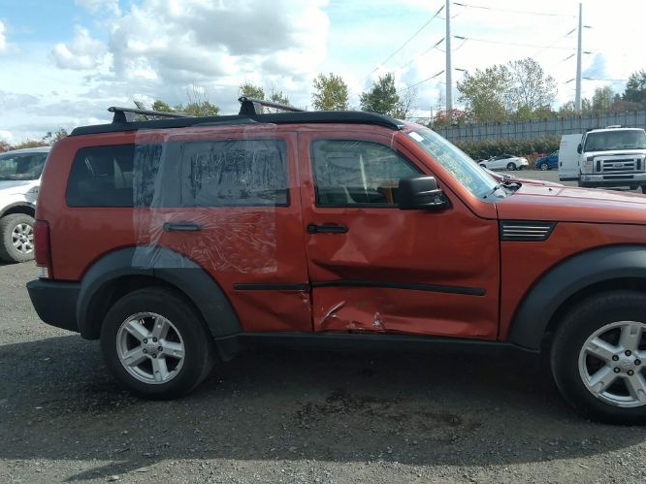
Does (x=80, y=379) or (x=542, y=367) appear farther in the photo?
(x=80, y=379)

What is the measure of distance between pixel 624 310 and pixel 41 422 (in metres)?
3.79

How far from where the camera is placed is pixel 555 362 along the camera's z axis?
364 cm

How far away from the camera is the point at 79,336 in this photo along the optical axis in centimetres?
611

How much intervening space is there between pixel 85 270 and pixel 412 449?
8.63 ft

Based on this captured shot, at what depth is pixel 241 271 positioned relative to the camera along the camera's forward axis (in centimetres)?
418

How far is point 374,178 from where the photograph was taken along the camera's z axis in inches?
157

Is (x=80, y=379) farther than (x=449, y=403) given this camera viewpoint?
Yes

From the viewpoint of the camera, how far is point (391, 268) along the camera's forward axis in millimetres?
3895

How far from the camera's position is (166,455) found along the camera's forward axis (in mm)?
3620

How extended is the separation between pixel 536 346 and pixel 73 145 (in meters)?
3.52

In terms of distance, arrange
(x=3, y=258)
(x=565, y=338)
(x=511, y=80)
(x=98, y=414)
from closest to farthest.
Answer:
1. (x=565, y=338)
2. (x=98, y=414)
3. (x=3, y=258)
4. (x=511, y=80)

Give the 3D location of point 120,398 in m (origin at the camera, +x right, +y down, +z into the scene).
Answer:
(-1.47, 1.14, 4.53)

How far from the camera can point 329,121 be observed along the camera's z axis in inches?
162

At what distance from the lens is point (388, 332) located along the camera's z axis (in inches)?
157

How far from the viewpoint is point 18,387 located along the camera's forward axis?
4.84m

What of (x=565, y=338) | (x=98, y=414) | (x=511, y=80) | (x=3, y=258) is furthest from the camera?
(x=511, y=80)

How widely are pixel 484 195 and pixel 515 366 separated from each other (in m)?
1.50

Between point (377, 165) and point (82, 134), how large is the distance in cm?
222

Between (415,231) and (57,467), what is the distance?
8.21 feet

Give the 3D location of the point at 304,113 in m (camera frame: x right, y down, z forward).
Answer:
(-0.12, -0.86, 4.20)

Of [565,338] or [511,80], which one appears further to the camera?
[511,80]

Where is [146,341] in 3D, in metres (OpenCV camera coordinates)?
(-1.23, 0.70, 4.35)
